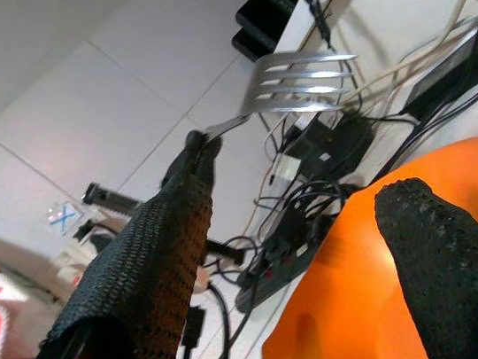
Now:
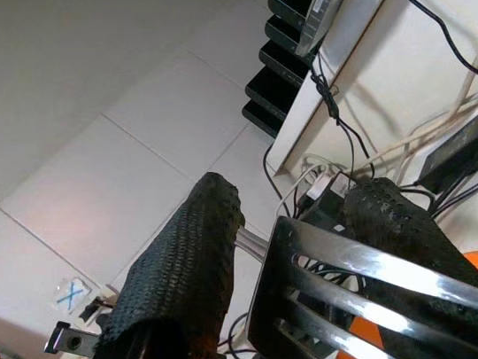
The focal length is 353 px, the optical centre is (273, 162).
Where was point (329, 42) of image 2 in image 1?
out of view
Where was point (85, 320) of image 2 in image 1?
[79, 240]
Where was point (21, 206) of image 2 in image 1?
[7, 132]
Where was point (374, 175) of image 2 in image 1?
[362, 108]
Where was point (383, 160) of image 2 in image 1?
[371, 92]
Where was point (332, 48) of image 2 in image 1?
out of view
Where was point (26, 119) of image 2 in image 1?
[5, 41]
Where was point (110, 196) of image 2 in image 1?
[97, 124]
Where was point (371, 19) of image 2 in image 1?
out of view
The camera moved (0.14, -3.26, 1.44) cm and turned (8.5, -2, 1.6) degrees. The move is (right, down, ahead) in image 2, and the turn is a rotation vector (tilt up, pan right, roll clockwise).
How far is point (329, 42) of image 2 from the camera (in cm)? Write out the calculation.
Same point in image 1: out of view, so can't triangulate
Depth: about 45.9 cm
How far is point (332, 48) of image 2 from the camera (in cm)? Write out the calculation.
Same point in image 1: out of view, so can't triangulate
Depth: about 46.6 cm
